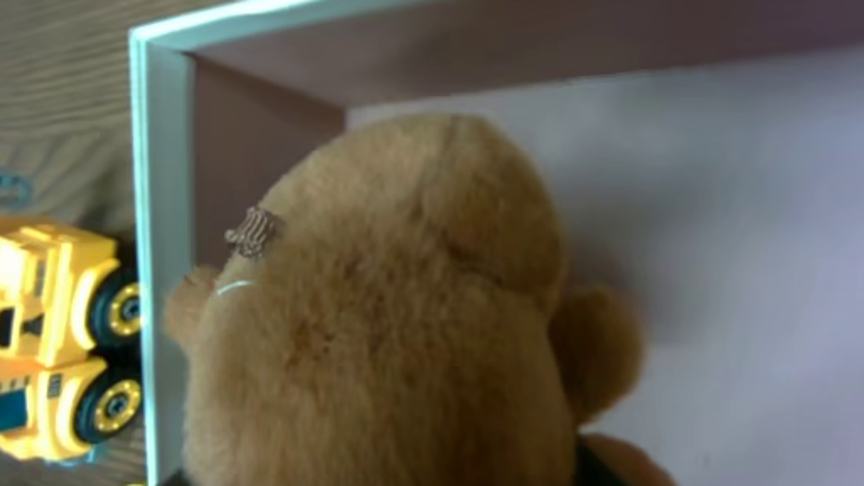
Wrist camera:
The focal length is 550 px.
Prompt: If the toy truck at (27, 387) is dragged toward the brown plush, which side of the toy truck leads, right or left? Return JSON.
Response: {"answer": "right"}

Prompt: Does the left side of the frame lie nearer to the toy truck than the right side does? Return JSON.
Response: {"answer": "yes"}

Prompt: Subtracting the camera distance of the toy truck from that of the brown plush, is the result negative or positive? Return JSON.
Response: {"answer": "negative"}

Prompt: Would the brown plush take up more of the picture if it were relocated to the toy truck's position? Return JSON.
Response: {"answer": "no"}

